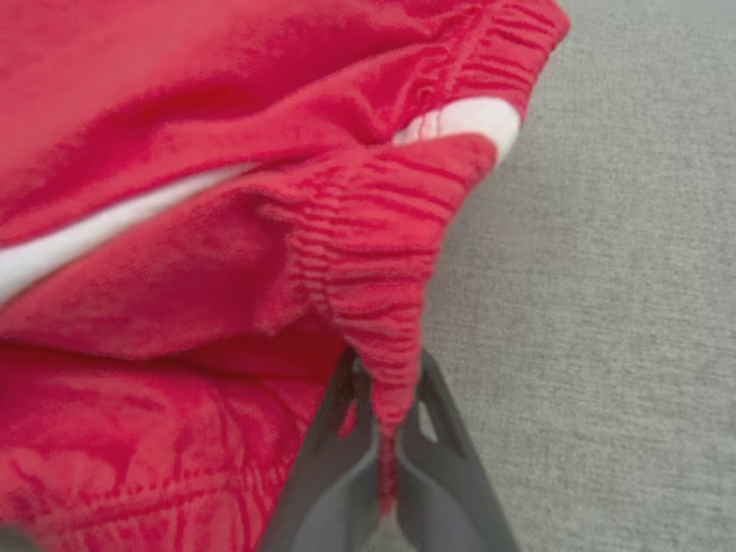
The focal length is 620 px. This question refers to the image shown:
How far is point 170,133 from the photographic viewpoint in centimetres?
10.9

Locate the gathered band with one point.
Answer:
[381,274]

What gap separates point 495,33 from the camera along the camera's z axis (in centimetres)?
12.4

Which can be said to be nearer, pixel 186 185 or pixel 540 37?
pixel 186 185

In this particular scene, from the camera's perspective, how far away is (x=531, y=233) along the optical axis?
0.550ft

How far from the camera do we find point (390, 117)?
0.376 feet

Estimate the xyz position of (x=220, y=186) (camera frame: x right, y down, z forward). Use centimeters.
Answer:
(-2.4, -1.4, 10.2)

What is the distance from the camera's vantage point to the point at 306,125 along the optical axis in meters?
0.11

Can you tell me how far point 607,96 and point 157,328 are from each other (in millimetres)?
174

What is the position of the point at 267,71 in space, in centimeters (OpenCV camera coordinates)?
(-1.8, -3.7, 11.3)

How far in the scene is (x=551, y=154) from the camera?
192mm

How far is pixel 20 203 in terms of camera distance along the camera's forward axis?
0.342 ft

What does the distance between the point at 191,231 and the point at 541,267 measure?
0.09 meters

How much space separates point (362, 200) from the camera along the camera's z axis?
3.76 inches

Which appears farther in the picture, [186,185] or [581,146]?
[581,146]

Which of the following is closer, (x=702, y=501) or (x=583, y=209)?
(x=702, y=501)

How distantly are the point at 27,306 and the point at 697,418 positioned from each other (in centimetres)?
13.2
